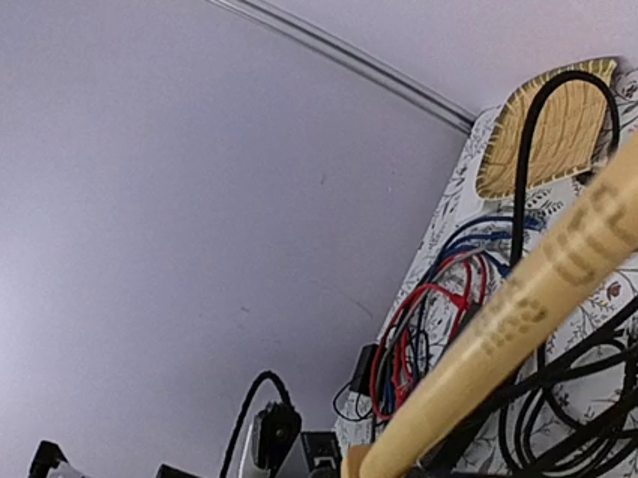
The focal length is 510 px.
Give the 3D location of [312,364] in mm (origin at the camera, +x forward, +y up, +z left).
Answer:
(846, -211, 12)

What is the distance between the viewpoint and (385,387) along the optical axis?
0.653 m

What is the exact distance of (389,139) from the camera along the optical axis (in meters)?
0.831

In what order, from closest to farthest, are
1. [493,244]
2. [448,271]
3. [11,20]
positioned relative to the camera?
[493,244]
[448,271]
[11,20]

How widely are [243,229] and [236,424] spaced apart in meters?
0.334

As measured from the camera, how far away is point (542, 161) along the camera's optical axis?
52.5cm

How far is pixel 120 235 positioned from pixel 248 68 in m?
0.332

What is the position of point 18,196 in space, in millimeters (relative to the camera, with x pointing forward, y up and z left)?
(735, 66, 490)

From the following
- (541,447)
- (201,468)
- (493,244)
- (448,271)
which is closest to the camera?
(541,447)

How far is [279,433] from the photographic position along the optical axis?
390 millimetres

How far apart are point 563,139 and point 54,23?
773mm

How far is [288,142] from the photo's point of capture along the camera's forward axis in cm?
80.3

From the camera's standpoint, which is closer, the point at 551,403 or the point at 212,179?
the point at 551,403

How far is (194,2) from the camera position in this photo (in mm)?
753

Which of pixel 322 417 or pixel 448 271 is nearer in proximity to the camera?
pixel 448 271

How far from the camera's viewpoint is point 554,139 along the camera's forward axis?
0.523m

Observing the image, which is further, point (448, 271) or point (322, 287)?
point (322, 287)

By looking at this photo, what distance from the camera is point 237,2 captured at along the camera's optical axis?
75.3 centimetres

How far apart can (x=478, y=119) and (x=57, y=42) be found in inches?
27.67

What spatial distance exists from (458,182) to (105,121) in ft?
1.839

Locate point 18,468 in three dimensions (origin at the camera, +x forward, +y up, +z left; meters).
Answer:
(0.772, -0.420, 0.560)

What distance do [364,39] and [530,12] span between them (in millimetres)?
328

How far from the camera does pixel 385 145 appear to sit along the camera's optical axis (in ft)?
2.725
